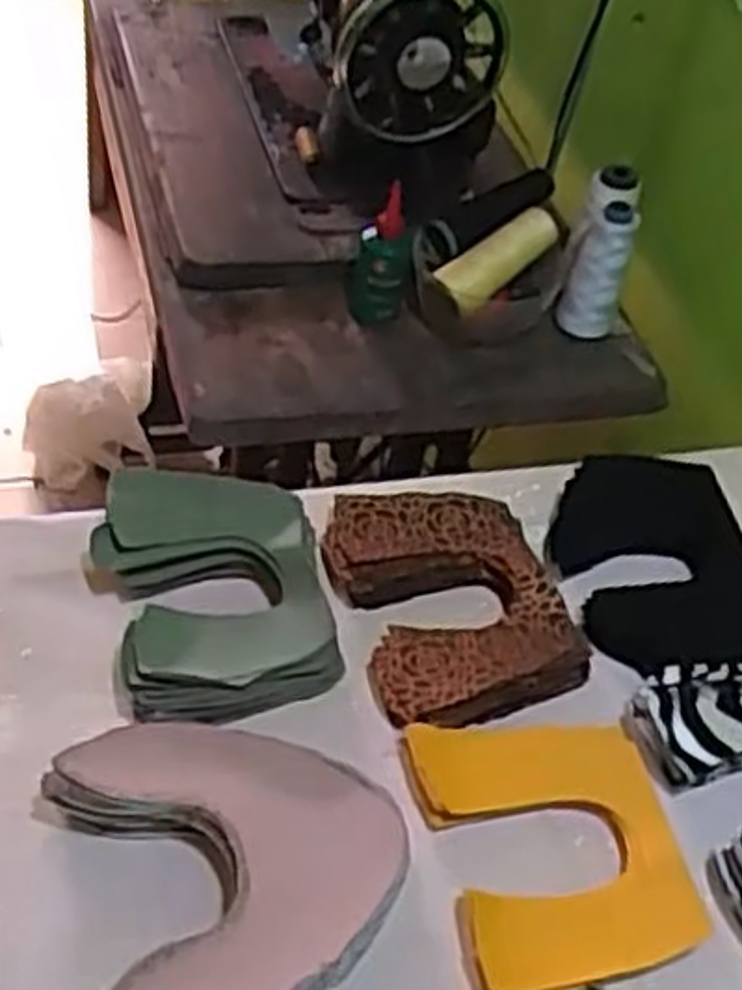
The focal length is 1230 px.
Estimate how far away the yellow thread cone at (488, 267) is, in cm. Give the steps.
Edge pixels: (447, 295), (557, 223)
Actual size ~ 10.5 cm
Size in the image = sqrt((557 - 447)**2 + (295 - 223)**2) = 131 px
Depth = focal length * actual size / size in the image = 1230 * 10.5 / 131 = 98.6 cm
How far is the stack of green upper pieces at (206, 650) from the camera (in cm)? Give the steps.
Edge pixels: (90, 582), (321, 582)
Actual size ~ 14.2 cm
Size in the image = 321 - 90 = 231 px
Depth = focal length * actual size / size in the image = 1230 * 14.2 / 231 = 75.6 cm
